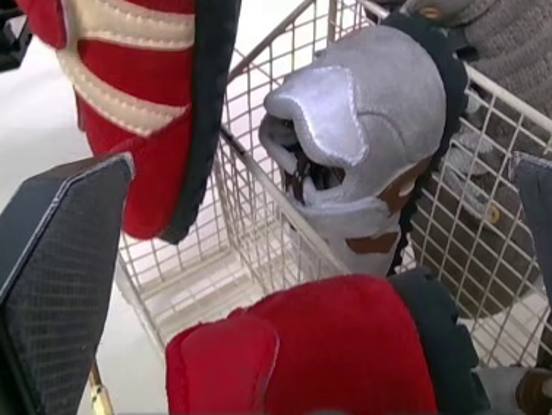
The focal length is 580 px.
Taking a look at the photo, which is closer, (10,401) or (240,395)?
(10,401)

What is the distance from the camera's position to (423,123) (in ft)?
0.641

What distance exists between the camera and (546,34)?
19.2cm

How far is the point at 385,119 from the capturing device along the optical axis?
18.8 cm

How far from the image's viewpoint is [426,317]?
0.143 m

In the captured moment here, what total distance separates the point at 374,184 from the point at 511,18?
0.244 feet

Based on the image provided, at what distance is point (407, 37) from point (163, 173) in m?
0.099

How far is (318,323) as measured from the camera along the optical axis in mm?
142

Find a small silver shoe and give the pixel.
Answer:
(352, 113)

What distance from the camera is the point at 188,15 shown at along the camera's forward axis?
133 millimetres

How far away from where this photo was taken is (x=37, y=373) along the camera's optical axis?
0.068 metres

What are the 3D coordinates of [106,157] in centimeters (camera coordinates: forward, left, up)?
(9.5, 2.9, 0.8)

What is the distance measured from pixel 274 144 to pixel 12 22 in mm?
103

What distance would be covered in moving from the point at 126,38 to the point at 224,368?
0.273 ft

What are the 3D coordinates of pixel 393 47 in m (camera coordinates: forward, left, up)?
(0.193, -0.041, 0.056)

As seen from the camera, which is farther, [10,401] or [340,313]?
[340,313]

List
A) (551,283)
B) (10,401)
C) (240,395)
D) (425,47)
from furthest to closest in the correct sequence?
1. (425,47)
2. (240,395)
3. (551,283)
4. (10,401)

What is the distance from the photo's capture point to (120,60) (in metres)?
0.143
